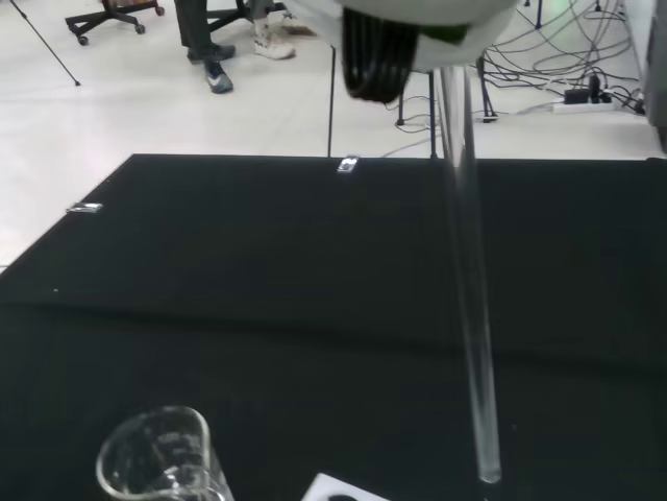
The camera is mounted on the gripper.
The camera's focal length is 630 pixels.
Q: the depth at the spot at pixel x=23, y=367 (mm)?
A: About 611 mm
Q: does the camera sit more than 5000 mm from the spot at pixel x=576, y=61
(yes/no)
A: No
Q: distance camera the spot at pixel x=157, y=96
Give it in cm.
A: About 323.3 cm
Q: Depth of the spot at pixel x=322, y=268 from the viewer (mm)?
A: About 675 mm
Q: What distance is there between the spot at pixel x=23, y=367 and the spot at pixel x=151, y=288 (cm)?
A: About 14.3 cm
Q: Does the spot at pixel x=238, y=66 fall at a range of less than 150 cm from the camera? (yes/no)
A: No
